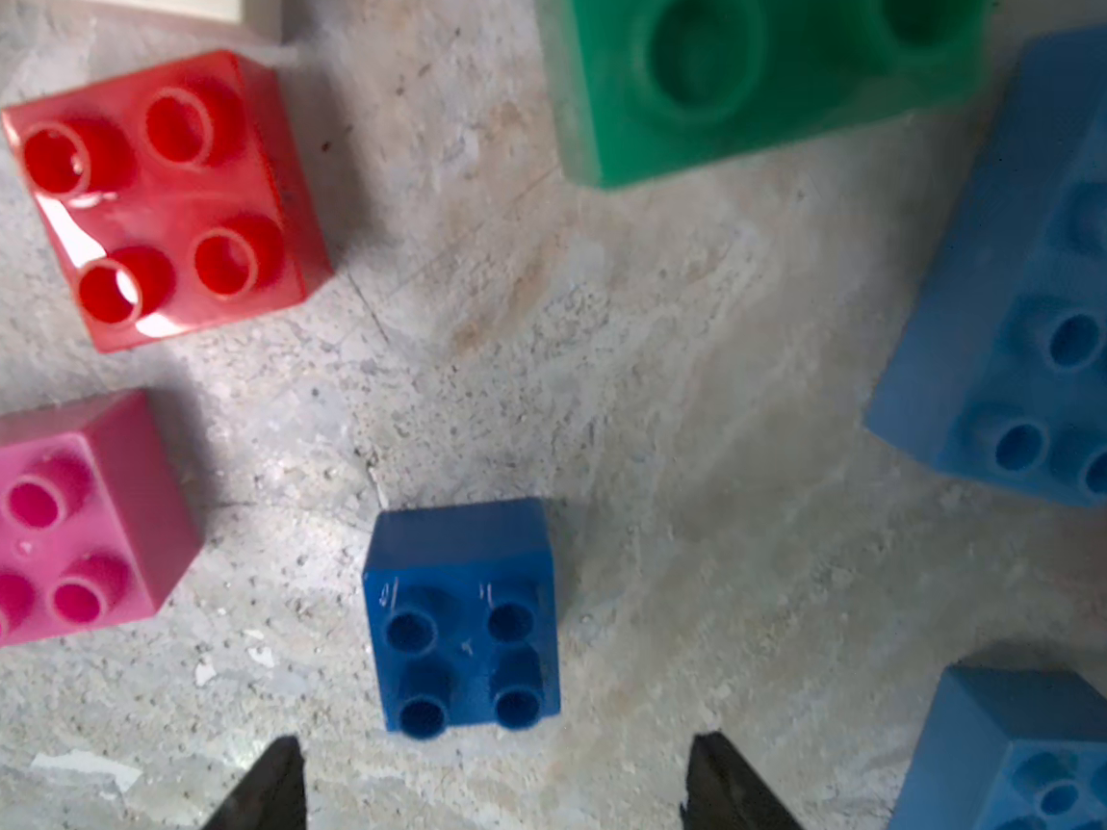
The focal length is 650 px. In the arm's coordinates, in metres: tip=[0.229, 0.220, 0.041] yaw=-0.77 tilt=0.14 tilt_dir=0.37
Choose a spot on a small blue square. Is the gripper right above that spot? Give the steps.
Small blue square: at (460, 615)
Spot straight below the gripper: (485, 696)
Gap right in the picture: about -0.004 m
Gap up in the picture: about 0.013 m
Picture right, in the arm's axes = (cos(yaw), sin(yaw)) = (cos(-0.77), sin(-0.77)) = (0.718, -0.696)
Picture up, in the arm's axes = (-sin(yaw), cos(yaw)) = (0.696, 0.718)
Move = gap right * picture right + gap up * picture up = -0.004 * (0.718, -0.696) + 0.013 * (0.696, 0.718) = (0.006, 0.012) m
Goal = tip + move = (0.229, 0.220) + (0.006, 0.012) = (0.235, 0.232) m
Distance to move = sqrt(0.006^2 + 0.012^2) = 0.013 m
Lined up (within 0.02 m)? 0.013 < 0.02, so yes
